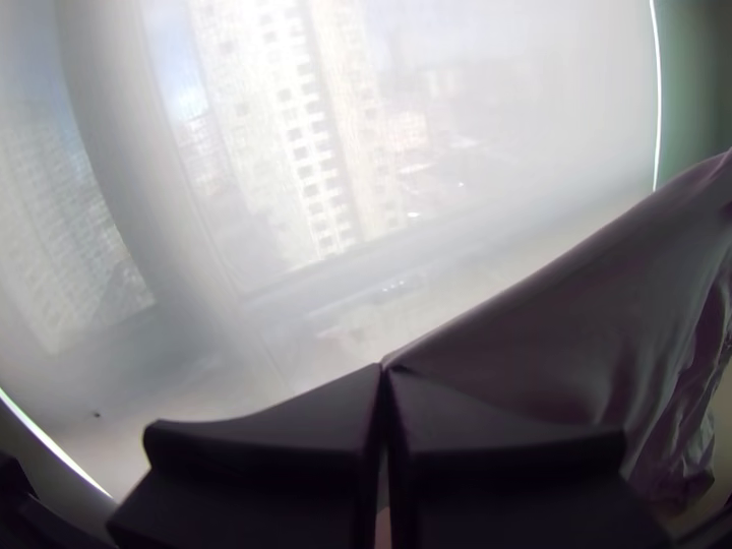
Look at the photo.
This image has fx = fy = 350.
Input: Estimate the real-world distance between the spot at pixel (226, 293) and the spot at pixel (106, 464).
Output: 23.9 inches.
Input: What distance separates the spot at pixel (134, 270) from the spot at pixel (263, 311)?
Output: 9.4 inches.
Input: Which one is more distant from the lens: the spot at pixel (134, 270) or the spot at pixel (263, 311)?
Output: The spot at pixel (263, 311).
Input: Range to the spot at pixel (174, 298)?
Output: 20.5 inches.
